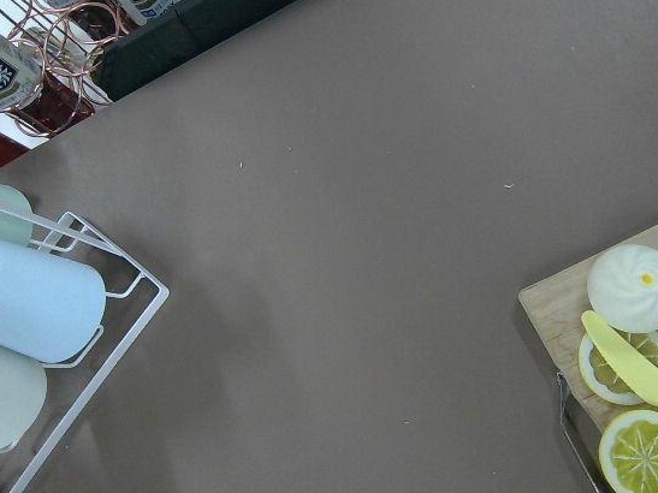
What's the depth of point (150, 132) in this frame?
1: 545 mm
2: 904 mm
1

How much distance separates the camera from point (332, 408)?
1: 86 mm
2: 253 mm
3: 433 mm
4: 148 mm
3

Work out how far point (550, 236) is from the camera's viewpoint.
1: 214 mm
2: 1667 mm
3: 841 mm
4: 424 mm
4

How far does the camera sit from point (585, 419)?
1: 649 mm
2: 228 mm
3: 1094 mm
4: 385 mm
4

